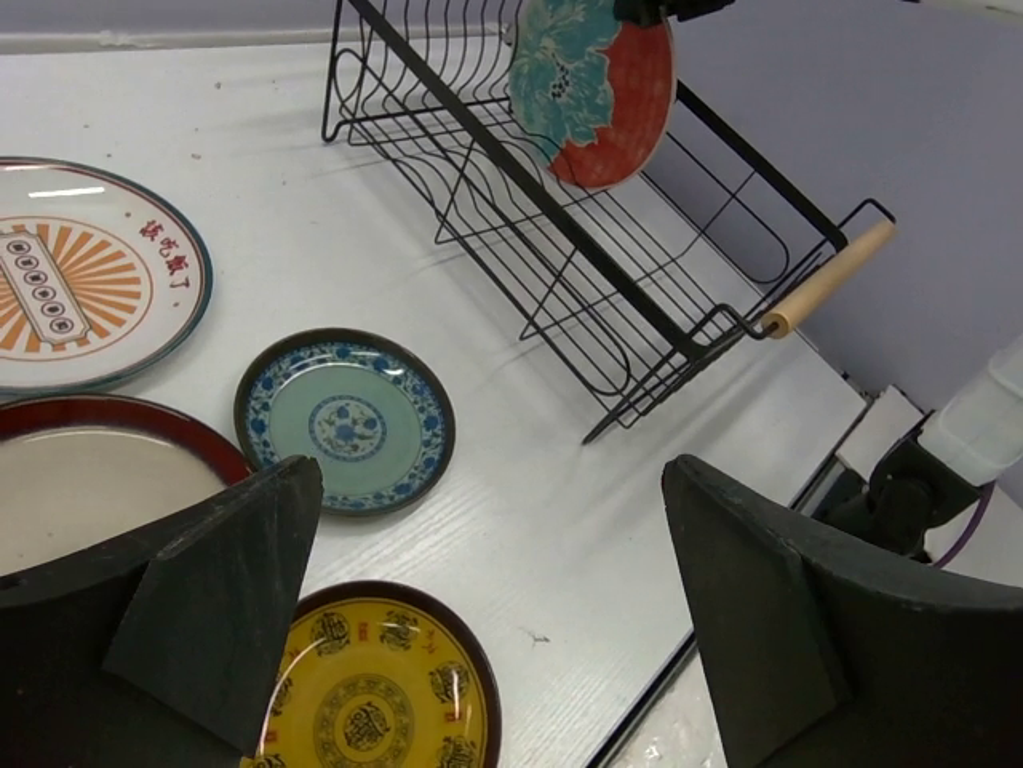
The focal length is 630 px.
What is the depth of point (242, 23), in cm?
65.0
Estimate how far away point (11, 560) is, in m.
0.316
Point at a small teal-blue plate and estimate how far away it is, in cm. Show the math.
Position in the image: (336, 396)
Endpoints: (256, 359), (439, 477)
Apparent size = √((439 − 256)² + (477 − 359)²) = 218 px
Real size ≈ 14.9 cm
Depth = focal length × real size / apparent size = 630 × 14.9 / 218 = 43.1 cm
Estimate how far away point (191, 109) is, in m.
0.553
